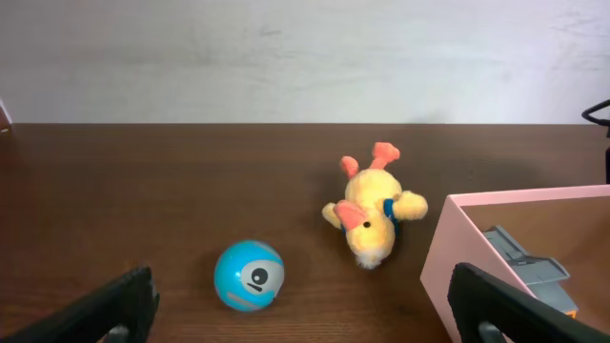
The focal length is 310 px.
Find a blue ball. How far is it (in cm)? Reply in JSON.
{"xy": [249, 272], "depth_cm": 24.0}
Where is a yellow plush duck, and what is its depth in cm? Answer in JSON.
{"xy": [377, 205], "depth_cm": 32.7}
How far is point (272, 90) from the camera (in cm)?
58.4
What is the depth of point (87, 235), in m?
0.342
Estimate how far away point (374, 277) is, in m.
0.304
